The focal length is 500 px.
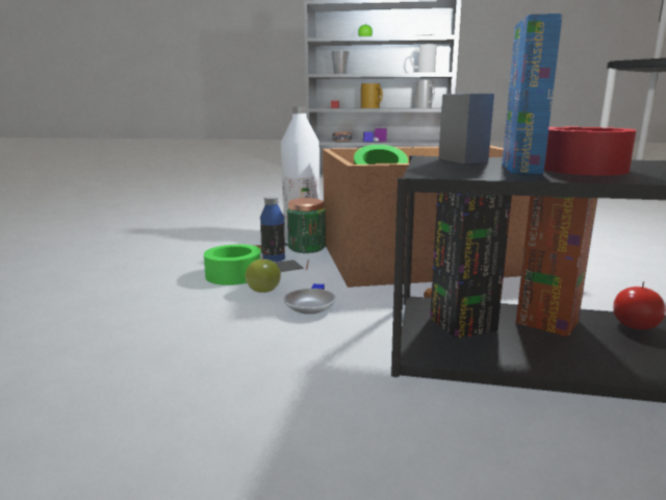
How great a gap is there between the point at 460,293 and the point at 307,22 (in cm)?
166.9

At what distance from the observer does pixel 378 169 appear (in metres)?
0.85

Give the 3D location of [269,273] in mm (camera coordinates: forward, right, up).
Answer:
(853, -110, -40)

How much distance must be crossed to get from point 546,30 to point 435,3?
164.0 centimetres

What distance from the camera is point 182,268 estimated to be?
1.01m

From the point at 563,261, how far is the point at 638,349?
0.15 metres

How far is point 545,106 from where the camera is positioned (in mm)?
546

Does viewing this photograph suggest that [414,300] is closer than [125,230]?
Yes

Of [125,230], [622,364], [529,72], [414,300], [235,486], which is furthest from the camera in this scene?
[125,230]

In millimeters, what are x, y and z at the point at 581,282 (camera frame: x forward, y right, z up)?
(688, 344, -45)

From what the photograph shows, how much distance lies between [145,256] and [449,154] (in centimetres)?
71.1

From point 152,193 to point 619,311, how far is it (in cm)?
156.9

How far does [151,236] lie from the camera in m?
1.24

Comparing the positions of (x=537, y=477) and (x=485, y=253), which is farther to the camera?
(x=485, y=253)

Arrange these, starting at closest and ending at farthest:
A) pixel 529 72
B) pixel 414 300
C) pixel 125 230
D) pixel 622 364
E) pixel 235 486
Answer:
pixel 235 486, pixel 529 72, pixel 622 364, pixel 414 300, pixel 125 230

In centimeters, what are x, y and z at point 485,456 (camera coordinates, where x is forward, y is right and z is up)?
(47.7, 14.6, -19.8)

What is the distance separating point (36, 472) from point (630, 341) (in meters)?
0.71

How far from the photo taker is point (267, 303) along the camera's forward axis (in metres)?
0.83

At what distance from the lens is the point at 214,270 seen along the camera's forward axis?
0.91 metres

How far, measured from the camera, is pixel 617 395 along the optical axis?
56.8 centimetres

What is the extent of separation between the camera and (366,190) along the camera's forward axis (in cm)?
85.7

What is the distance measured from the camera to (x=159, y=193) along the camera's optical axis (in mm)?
1813
